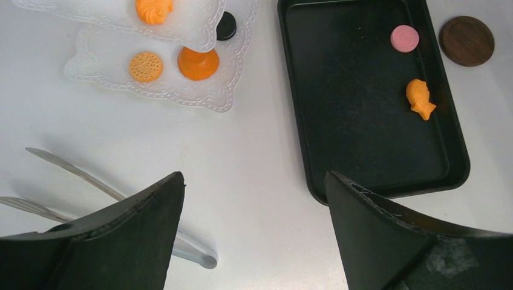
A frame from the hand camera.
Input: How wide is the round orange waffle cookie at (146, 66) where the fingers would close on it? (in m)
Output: 0.048 meters
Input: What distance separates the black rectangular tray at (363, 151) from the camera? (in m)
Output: 0.391 meters
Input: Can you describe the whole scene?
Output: A pale tabletop holds a dark tray with a couple of small items in it, and white trays with decorative edges holding small orange pieces. Some long metal utensils lie on the left, and a round brown disc sits at the upper right. Two dark gripper fingers reach in from the bottom of the view.
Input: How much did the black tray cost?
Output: I can't tell the price of the black tray from a photo.
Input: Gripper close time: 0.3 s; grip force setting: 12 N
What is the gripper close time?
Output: The gripper close time is 0.3 s.
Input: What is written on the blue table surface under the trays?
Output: The table surface is white or pale grey rather than blue, and I see no writing on it.
